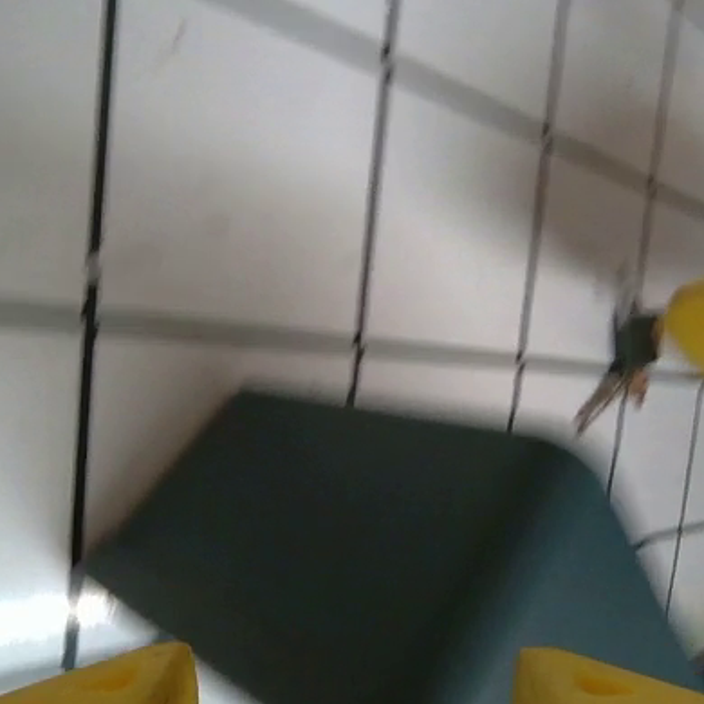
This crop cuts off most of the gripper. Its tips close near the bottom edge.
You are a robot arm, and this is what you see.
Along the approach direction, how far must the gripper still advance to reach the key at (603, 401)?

The key at (603, 401): 0.278 metres.

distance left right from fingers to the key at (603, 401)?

Roughly 0.136 metres right.

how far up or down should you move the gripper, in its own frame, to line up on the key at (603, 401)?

Shift 0.089 metres down.

